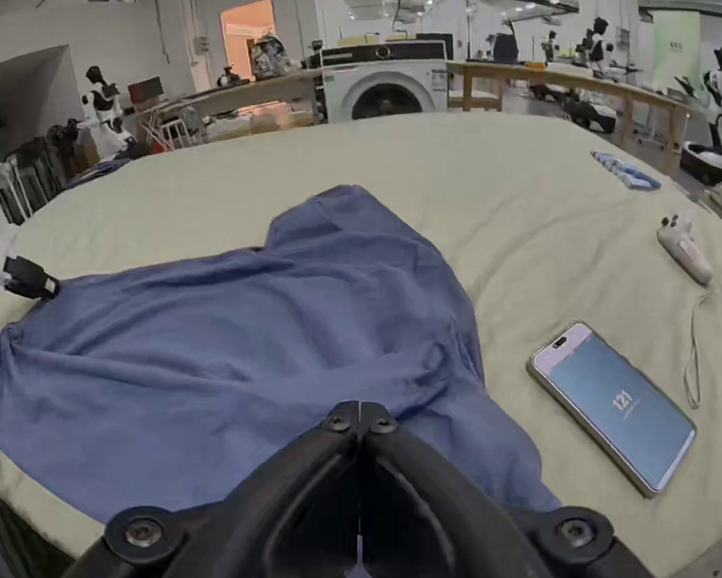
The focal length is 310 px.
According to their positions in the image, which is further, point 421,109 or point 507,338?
point 421,109

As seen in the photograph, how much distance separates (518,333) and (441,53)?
4.782 feet

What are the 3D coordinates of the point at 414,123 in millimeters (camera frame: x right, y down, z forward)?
(160, -489, 833)

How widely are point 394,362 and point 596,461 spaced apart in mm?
166

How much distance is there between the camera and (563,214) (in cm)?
37.6

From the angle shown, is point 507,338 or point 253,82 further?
point 253,82

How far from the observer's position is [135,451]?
0.184 m

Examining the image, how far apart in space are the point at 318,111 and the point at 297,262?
1.602 meters

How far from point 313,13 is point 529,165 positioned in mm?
6351

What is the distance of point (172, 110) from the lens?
4.490 feet

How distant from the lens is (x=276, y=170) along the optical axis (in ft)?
2.005

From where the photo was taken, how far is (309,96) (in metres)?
1.506

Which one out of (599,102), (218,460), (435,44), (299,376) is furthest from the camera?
(599,102)

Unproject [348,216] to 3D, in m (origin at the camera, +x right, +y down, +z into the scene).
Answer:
(-0.015, -0.091, 0.385)

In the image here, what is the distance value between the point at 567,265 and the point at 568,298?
5.3cm

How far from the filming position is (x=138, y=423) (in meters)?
0.203

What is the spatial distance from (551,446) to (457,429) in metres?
0.071

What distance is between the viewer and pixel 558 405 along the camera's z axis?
191 millimetres

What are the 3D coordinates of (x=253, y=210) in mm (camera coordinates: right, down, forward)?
(-173, -124, 470)

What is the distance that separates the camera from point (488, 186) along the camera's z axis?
1.497 feet

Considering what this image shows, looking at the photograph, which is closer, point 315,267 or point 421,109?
point 315,267

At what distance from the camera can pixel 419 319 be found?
0.251 m

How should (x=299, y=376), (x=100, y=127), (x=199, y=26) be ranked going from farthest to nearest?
(x=199, y=26) > (x=100, y=127) > (x=299, y=376)
